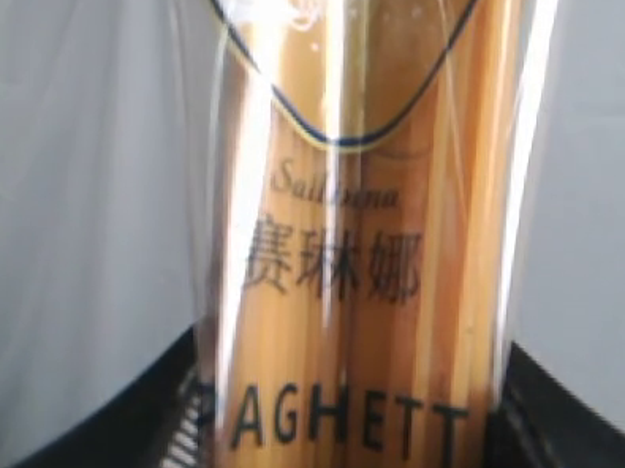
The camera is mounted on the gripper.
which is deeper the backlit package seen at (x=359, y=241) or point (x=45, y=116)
I'd go with point (x=45, y=116).
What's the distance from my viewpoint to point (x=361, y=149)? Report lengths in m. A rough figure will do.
About 0.10 m from the camera.
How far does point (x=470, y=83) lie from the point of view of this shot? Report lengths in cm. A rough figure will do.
It's roughly 10 cm from the lens.
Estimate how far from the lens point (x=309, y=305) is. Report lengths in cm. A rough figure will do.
That's 10 cm.
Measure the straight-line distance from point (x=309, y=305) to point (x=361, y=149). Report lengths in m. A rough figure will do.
It's about 0.02 m.
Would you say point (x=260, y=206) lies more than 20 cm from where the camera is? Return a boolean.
false
